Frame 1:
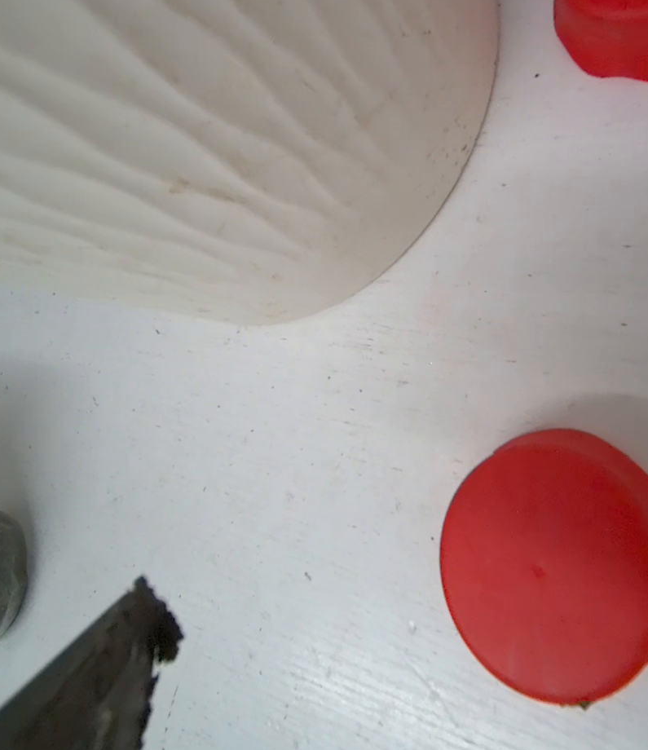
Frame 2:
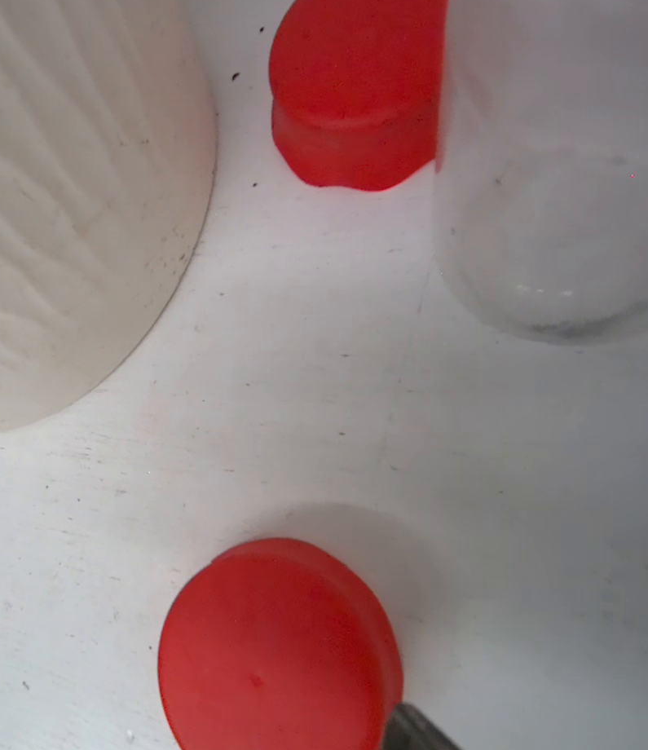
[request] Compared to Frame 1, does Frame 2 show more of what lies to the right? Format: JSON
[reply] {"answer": "yes"}
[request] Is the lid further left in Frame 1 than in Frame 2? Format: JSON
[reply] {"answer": "no"}
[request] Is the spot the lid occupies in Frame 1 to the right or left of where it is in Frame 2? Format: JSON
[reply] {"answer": "right"}
